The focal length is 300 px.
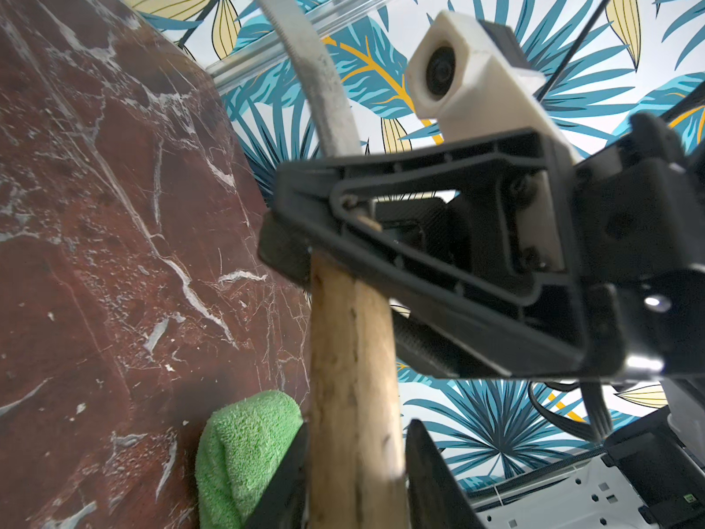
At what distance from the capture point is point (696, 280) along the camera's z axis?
0.210 ft

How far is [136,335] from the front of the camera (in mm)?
218

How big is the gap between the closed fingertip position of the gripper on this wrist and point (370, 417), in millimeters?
37

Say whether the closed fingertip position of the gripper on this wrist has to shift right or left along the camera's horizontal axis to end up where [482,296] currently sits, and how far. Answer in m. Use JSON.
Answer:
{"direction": "right", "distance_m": 0.029}

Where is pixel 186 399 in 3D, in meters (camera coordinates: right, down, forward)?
(-0.131, 0.100, 0.238)

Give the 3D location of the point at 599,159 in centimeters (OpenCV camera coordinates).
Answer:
(7.5, -3.0, 8.7)

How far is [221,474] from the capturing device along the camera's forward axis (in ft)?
0.674

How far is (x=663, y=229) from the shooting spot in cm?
6.6

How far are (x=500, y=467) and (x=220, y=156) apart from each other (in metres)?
0.854

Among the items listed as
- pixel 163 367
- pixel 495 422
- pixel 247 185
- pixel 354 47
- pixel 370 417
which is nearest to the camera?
pixel 370 417

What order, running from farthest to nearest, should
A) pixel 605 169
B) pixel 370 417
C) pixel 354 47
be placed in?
1. pixel 354 47
2. pixel 605 169
3. pixel 370 417

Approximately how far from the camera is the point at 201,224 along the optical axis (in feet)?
1.134

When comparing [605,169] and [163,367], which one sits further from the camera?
[163,367]

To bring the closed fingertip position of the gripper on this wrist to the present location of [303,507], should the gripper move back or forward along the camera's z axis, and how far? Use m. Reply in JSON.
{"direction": "back", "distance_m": 0.024}

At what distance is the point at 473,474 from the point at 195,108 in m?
0.901

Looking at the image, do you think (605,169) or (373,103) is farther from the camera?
(373,103)

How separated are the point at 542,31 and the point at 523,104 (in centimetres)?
63.9

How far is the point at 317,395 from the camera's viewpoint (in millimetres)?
67

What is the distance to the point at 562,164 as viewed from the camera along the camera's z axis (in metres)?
0.089

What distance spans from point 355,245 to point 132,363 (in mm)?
216

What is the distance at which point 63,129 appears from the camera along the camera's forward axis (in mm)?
222

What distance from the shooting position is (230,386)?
0.292 metres

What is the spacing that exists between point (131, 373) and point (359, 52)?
2.045ft

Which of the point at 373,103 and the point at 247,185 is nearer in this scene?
the point at 247,185

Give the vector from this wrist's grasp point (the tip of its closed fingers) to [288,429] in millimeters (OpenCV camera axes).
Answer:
(-54, 74, 145)

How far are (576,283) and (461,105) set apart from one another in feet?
0.290

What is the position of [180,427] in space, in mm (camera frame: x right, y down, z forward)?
(-128, 114, 225)
